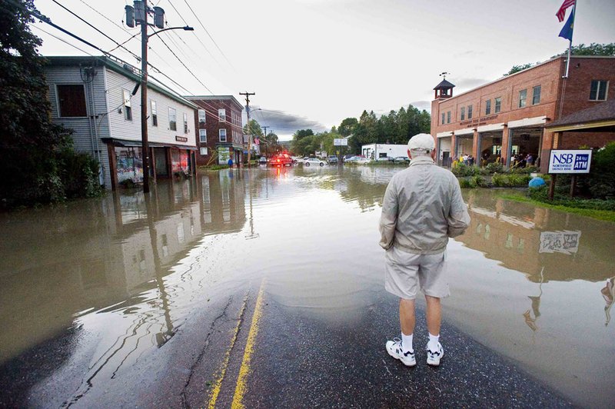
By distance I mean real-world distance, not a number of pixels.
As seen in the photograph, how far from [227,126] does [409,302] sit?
47.6 metres

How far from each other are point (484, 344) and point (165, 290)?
4252 mm

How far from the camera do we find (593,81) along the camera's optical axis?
23969 mm

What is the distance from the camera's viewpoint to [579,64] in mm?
23906

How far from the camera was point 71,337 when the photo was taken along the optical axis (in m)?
3.57

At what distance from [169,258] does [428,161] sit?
5370 millimetres

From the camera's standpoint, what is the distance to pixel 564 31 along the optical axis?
67.3 feet

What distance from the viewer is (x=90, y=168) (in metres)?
14.7

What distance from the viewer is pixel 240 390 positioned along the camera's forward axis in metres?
2.65

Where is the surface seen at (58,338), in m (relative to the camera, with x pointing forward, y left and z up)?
(3.55, 2.78, -1.49)

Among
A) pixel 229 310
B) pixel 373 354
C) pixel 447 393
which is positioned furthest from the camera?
pixel 229 310

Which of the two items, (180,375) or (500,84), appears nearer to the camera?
(180,375)

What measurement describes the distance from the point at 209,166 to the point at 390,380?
43287mm

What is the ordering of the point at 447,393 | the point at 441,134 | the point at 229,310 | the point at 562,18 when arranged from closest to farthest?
the point at 447,393
the point at 229,310
the point at 562,18
the point at 441,134

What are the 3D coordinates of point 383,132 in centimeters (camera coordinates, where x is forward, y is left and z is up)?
(7750, -1860, 1748)

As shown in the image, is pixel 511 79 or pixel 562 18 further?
pixel 511 79

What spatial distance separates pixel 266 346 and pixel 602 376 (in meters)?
3.06

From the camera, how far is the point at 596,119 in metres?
11.9

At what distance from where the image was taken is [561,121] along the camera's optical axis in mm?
13891

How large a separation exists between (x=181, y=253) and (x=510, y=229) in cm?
808

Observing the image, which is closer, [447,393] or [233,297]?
[447,393]

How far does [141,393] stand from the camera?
2643 millimetres

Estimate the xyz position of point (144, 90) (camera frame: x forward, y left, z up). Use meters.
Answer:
(15.30, 7.80, 5.48)
